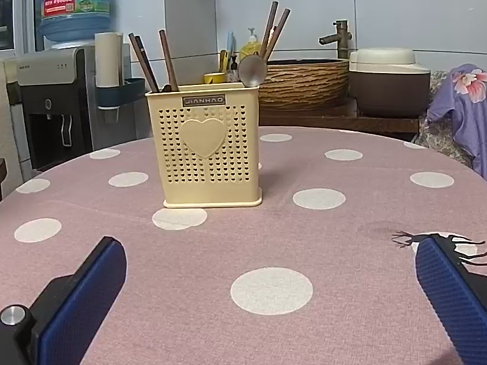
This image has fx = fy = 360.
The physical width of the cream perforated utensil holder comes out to 5 inches.
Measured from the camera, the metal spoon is 17 inches away.
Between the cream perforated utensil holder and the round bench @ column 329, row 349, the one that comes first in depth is the round bench.
